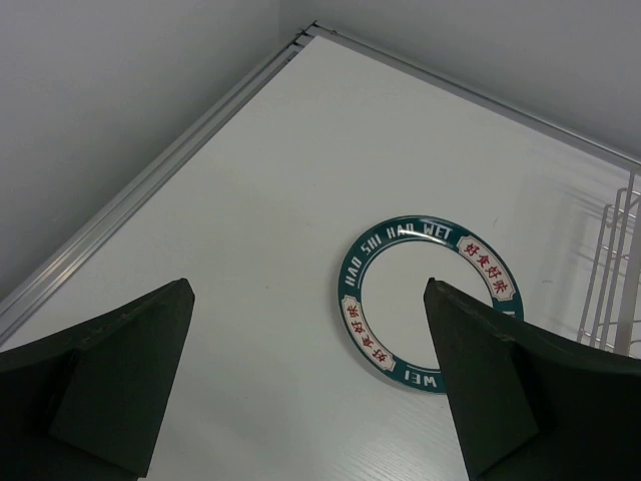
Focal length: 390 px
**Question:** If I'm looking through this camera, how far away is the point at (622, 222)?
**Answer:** About 0.460 m.

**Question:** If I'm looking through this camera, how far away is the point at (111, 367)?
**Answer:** About 0.094 m.

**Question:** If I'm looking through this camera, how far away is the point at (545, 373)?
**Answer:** About 0.072 m.

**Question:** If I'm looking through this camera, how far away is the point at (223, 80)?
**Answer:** About 0.598 m.

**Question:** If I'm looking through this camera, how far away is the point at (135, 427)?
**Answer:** About 0.106 m.

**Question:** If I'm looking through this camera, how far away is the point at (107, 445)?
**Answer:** About 0.092 m.

